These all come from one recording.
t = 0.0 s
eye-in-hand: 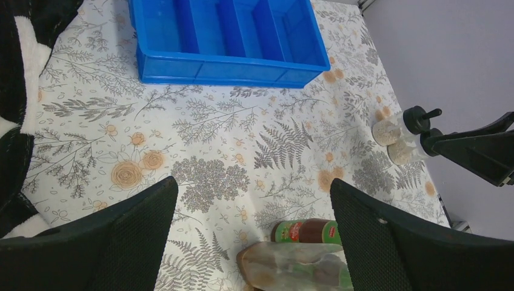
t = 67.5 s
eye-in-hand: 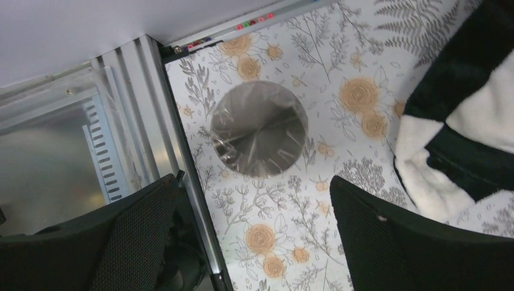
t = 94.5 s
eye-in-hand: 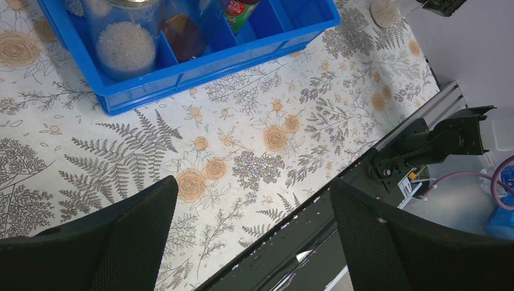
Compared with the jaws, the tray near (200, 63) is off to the left.
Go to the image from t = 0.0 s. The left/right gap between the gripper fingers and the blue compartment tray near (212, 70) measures 7.3 cm to the left.
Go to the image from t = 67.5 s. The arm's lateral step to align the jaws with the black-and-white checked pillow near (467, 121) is 21.8 cm to the right.
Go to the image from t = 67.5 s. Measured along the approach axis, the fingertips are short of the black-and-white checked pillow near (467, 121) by 11.1 cm.
